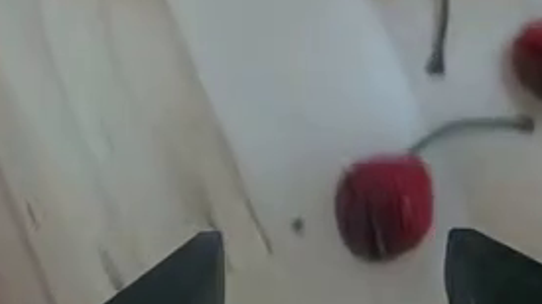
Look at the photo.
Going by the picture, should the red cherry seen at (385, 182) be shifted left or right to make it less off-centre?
left

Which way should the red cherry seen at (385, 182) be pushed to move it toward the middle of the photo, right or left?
left

